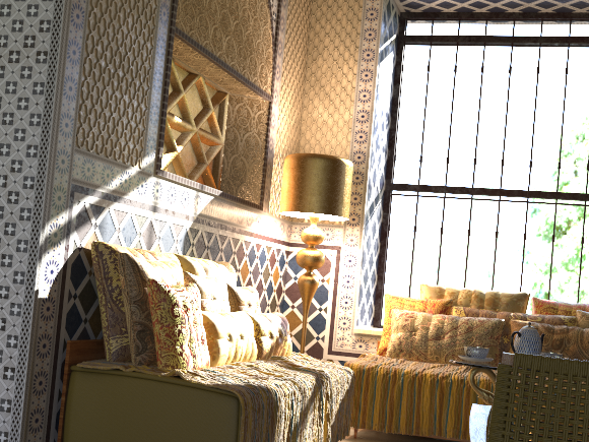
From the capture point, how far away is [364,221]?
1017 centimetres

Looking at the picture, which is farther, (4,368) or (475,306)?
(475,306)

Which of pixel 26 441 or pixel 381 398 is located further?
pixel 381 398

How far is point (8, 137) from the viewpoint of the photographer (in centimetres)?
577

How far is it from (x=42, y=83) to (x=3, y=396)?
1958 mm

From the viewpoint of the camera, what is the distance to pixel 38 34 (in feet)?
19.0

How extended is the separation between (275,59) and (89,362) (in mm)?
4567

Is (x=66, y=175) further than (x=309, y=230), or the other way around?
(x=309, y=230)

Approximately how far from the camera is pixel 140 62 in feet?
22.3

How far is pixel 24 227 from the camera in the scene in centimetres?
567

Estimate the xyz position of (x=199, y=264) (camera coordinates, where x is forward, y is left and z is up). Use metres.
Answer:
(7.45, 0.78, -0.36)

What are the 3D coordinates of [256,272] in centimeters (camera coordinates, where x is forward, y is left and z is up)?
(941, 40, -54)

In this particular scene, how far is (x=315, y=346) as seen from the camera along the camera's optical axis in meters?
10.2

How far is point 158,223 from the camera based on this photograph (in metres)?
7.21

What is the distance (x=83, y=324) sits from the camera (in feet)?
20.4

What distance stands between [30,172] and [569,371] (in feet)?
12.2

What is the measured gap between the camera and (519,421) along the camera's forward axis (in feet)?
10.8

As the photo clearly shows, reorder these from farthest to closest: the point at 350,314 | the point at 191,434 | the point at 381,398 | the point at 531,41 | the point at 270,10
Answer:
the point at 531,41, the point at 350,314, the point at 270,10, the point at 381,398, the point at 191,434

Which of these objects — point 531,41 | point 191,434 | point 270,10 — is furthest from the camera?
point 531,41

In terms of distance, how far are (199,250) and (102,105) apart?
2071 millimetres

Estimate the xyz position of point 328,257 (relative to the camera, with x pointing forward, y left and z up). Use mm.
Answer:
(10250, -390, -420)

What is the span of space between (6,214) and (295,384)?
2.32 metres

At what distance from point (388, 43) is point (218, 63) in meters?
3.29
